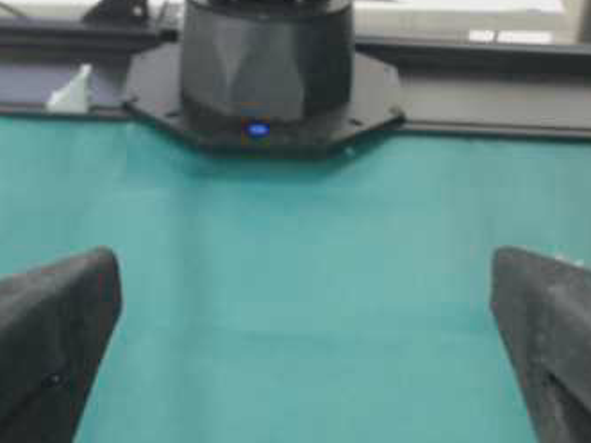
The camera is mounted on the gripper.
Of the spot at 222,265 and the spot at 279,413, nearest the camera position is the spot at 279,413.
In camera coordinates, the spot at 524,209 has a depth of 30 inches.
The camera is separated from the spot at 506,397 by 23 inches.
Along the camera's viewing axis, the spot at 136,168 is 31 inches out.
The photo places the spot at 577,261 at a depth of 27 inches.
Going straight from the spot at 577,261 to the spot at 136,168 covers 12 inches.
